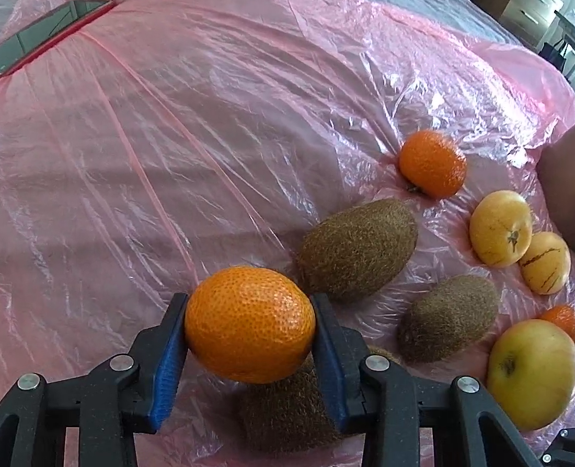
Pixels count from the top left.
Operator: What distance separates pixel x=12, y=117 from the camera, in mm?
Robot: around 134 mm
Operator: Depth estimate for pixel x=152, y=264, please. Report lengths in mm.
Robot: around 128 mm
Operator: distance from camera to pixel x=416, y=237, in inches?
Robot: around 6.4 in
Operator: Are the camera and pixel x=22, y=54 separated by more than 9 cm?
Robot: yes
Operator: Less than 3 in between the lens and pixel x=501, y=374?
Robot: no
